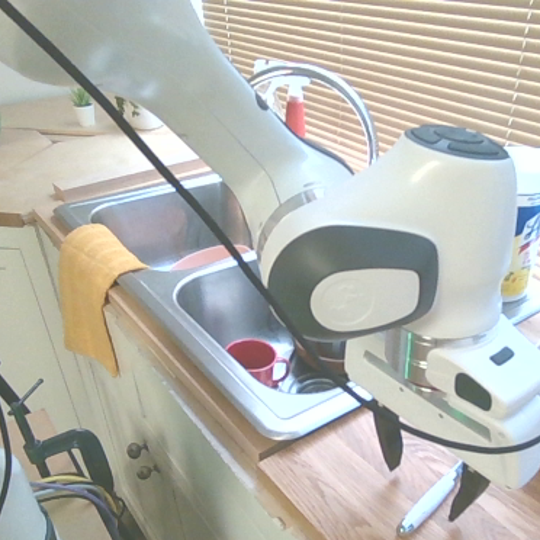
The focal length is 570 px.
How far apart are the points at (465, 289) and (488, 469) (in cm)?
15.4
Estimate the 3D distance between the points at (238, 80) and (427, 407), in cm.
28.7
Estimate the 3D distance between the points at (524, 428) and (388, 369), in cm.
13.5
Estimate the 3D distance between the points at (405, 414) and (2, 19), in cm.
39.5
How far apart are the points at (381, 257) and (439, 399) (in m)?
0.17
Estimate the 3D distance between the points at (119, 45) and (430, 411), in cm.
34.2
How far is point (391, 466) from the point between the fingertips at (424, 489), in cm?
4.1
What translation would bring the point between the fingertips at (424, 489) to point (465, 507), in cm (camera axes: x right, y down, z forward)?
2.6, 0.2, -5.5
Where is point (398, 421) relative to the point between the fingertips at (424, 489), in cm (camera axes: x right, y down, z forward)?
-2.8, -7.0, -1.3
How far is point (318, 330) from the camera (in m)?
0.36
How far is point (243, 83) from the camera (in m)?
0.39
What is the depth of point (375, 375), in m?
0.52
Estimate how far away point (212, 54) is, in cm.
36.4
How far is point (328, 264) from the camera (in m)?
0.34
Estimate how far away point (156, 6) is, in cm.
27.6
